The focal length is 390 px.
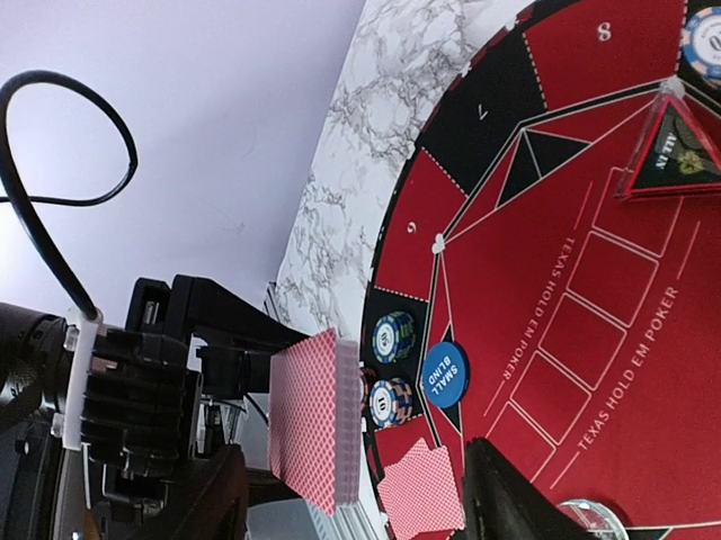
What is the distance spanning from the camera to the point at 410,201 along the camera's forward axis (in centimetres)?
34.7

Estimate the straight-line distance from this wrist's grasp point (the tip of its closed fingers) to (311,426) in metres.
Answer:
0.042

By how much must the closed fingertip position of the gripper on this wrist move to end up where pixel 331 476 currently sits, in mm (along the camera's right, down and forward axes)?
(-7, 14, 17)

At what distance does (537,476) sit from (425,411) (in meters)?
0.113

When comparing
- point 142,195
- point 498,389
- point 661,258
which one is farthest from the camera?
point 142,195

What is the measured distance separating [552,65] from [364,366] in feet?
1.008

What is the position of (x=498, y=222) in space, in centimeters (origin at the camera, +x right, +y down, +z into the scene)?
(9.9, -3.0, 24.8)

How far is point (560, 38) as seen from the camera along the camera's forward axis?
20.6cm

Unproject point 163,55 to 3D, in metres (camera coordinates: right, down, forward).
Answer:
(-0.291, -0.328, 0.495)

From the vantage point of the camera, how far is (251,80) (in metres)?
0.563

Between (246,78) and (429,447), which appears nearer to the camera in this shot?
(429,447)

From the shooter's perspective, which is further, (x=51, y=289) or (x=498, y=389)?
(x=51, y=289)

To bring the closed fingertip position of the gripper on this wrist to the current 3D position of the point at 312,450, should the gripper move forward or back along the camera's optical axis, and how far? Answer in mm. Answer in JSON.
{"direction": "forward", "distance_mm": 34}

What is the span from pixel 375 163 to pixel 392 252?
0.119m

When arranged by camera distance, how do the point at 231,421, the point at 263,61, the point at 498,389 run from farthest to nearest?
the point at 231,421 > the point at 263,61 > the point at 498,389

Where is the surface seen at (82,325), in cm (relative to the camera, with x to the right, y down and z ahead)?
(-7.3, 1.6, 8.8)

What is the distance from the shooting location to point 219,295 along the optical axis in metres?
0.164

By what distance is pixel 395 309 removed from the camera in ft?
1.122

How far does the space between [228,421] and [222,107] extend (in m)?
0.825

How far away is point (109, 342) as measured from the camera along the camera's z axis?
0.084 metres

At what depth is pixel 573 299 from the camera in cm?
18.8

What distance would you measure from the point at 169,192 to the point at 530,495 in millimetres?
668

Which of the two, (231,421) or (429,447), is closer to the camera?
(429,447)

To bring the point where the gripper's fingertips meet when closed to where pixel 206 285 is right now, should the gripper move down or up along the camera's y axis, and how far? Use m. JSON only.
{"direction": "up", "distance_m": 0.044}

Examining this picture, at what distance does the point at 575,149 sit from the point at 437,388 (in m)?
0.188

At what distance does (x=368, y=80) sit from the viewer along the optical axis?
1.564 ft

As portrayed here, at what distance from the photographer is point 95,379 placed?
74 millimetres
